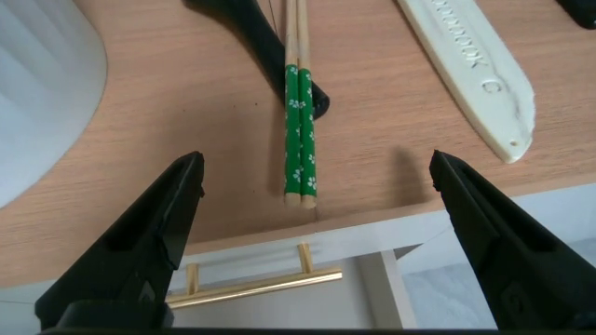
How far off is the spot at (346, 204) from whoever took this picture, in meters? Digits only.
0.150
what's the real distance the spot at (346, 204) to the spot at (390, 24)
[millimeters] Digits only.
140
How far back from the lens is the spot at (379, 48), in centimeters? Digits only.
20.2
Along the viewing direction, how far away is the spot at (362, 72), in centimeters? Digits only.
19.2
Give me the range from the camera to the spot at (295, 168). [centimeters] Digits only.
13.9
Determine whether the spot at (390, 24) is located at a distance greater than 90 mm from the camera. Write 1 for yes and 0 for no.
1
